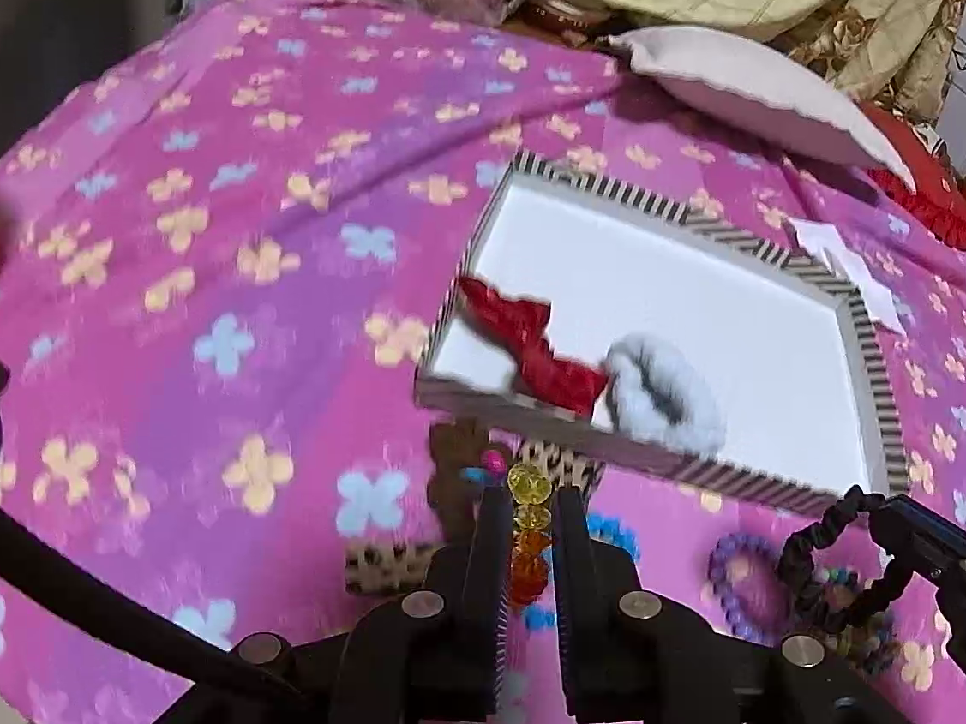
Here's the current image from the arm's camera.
Let me know whether the scrunchie at (660, 400) exceeds 1 in in width.
[A] No [B] Yes
B
Estimate the distance from the camera to the pink flowered sheet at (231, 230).
[A] 6 in [B] 12 in
B
